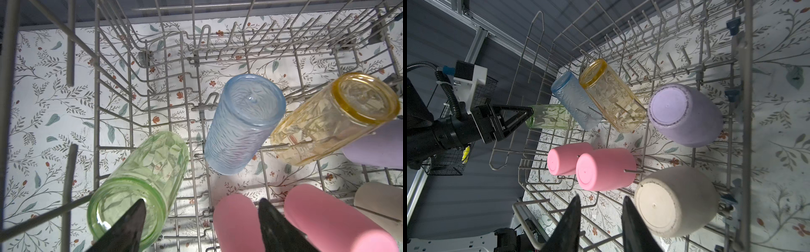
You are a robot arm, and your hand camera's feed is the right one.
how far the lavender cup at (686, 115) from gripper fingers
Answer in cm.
12.2
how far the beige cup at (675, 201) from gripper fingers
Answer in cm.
8.4
